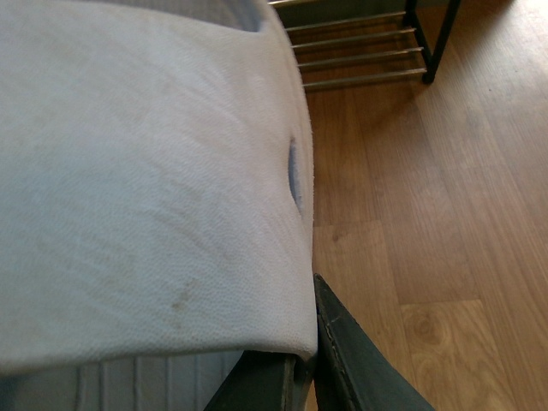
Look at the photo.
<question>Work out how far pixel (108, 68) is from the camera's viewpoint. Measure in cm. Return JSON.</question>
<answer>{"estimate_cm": 6.3}</answer>
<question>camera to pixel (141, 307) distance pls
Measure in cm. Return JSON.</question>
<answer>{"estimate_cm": 5.5}</answer>
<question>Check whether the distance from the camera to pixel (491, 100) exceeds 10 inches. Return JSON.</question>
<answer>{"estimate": true}</answer>
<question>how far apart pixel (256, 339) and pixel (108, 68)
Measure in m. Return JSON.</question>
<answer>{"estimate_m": 0.057}</answer>
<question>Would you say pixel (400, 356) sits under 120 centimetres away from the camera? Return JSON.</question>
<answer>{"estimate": true}</answer>
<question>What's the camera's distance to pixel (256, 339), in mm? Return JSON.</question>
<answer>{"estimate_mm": 62}</answer>
